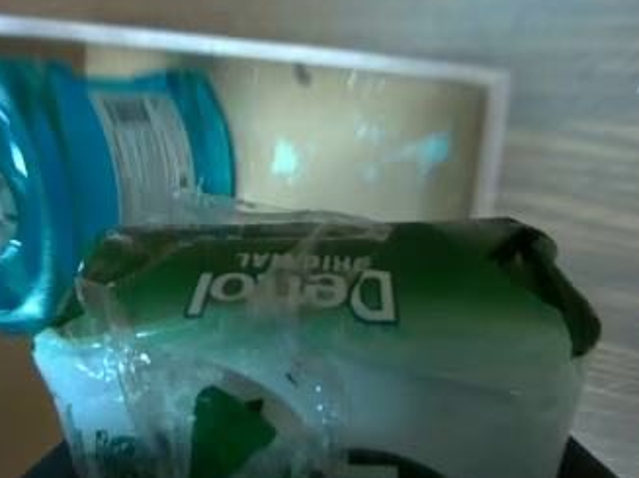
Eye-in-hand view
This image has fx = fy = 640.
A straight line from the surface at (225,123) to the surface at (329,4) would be 7 cm long.
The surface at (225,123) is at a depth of 28 cm.
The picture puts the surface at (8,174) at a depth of 16 cm.
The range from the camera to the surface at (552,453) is 6 cm.
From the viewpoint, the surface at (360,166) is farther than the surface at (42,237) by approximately 11 cm.
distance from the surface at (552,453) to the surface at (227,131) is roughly 23 cm
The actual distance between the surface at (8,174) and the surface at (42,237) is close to 2 cm.
